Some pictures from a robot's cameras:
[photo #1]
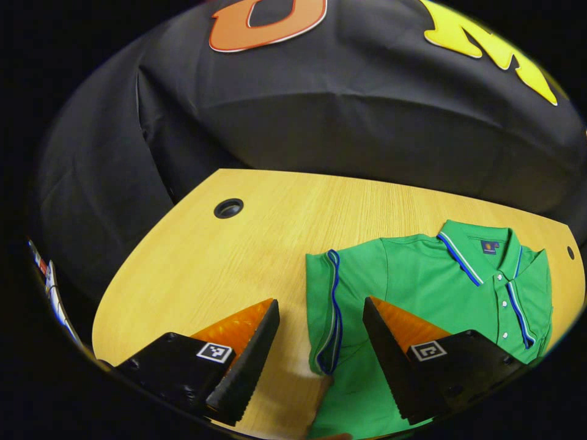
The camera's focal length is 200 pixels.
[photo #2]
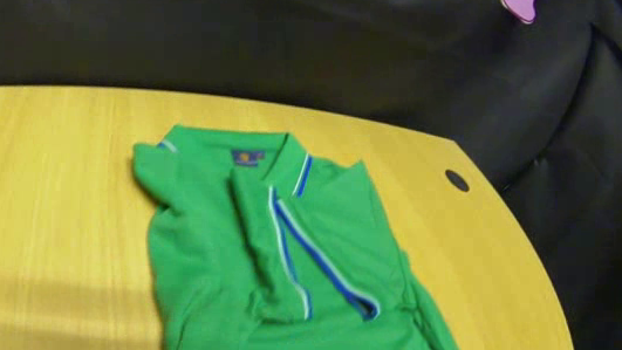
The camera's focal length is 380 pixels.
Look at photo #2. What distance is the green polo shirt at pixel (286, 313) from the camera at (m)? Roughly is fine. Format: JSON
{"estimate_m": 0.25}
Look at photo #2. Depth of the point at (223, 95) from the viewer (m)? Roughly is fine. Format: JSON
{"estimate_m": 0.50}
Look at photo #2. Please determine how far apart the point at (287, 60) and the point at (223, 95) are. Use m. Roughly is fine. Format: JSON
{"estimate_m": 0.11}
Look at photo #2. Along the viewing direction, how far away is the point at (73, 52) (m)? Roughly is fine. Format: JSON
{"estimate_m": 0.37}
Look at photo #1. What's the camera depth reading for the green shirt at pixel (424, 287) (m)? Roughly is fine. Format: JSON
{"estimate_m": 0.16}
